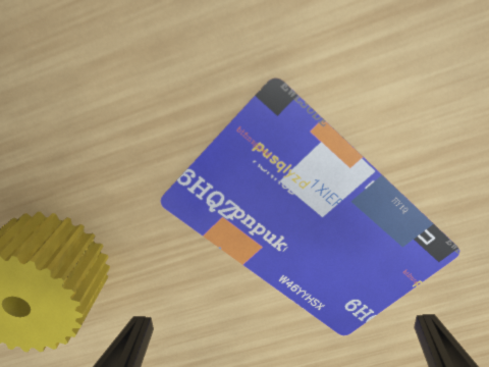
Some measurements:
Aligning the claw with the gear at pixel (x=35, y=274) in the gripper frame takes 6.8 cm to the left and 1.1 cm up.
The distance from the fingertips to the card at pixel (x=308, y=212) is 3.4 cm.
The arm's lateral step to align the jaws with the point at (x=326, y=83) is 1.2 cm to the right.
From the fingertips, the distance to the point at (x=32, y=135) comes to 8.9 cm.
The forward distance from the fingertips along the gripper's axis to the gear at pixel (x=35, y=274) is 0.6 cm.
